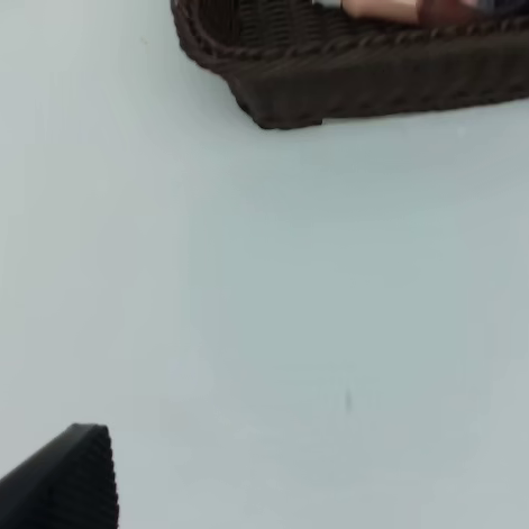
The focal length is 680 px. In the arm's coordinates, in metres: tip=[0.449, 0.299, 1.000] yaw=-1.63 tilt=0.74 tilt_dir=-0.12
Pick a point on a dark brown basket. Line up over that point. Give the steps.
Dark brown basket: at (301, 64)
Where the gripper would land: (296, 491)
Offset right in the picture ≈ 0.000 m
Offset up in the picture ≈ 0.224 m
Picture right, in the arm's axes = (cos(yaw), sin(yaw)) = (cos(-1.63), sin(-1.63)) = (-0.059, -0.998)
Picture up, in the arm's axes = (-sin(yaw), cos(yaw)) = (0.998, -0.059)
Move = offset right · picture right + offset up · picture up = 0.000 · (-0.059, -0.998) + 0.224 · (0.998, -0.059) = (0.224, -0.013) m
New position = tip + move = (0.449, 0.299) + (0.224, -0.013) = (0.673, 0.286) m
Length of the move = √(0.224² + (-0.013)²) = 0.224 m
Lined up to begin with (within 0.02 m)? 0.224 ≥ 0.02, so no
